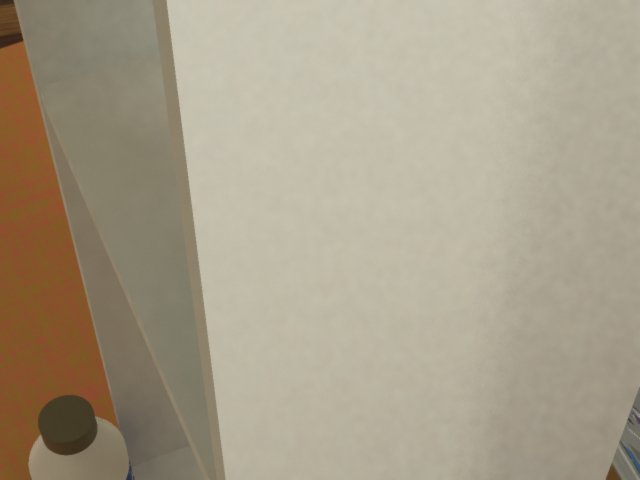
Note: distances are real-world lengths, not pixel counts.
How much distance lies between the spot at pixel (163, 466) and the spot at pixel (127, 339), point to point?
128 millimeters or so.

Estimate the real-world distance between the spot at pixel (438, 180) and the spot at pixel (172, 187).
Roughly 201 millimeters.

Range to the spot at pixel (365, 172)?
Maybe 258 millimeters.

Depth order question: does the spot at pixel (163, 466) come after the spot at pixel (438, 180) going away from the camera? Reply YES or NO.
YES

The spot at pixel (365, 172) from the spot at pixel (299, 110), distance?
I'd say 29 millimeters.

